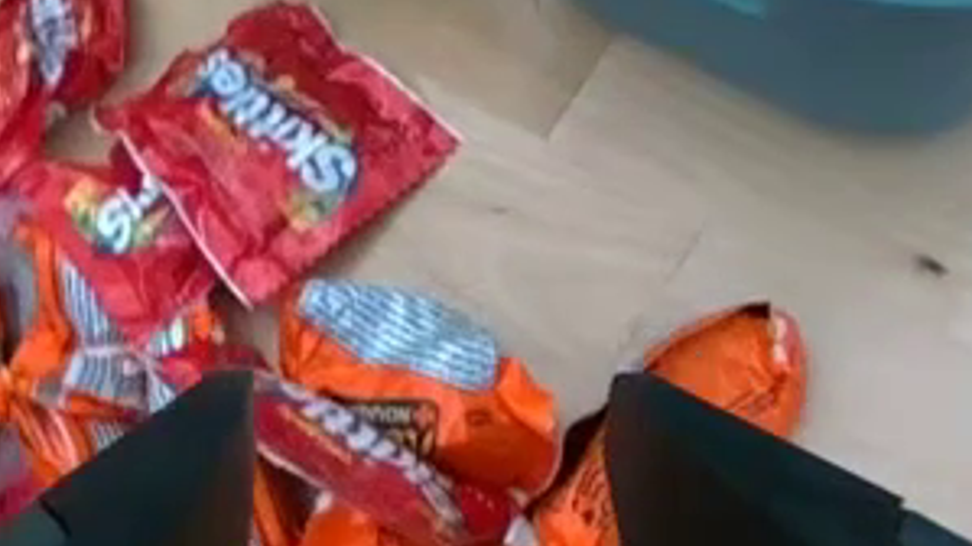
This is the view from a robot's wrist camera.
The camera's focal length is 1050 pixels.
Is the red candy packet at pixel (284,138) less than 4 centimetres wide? No.
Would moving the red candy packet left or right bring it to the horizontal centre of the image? Right.
